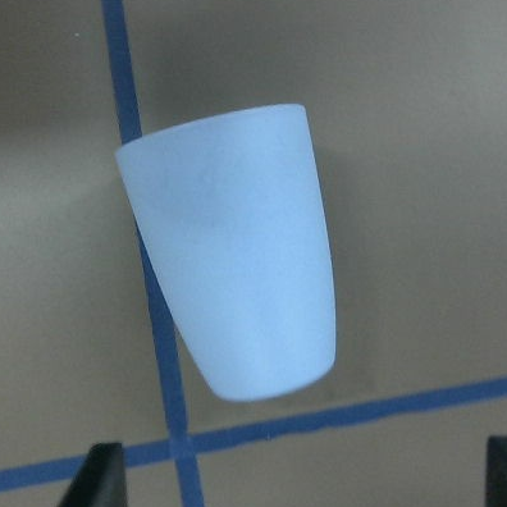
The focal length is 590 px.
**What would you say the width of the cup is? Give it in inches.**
3 in

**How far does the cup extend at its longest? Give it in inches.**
4 in

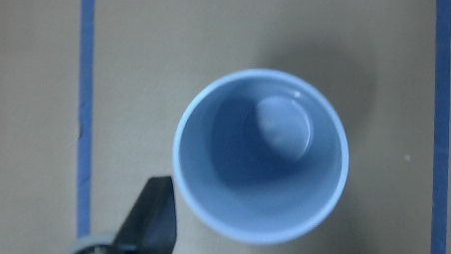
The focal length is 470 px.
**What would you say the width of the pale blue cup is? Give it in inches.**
3 in

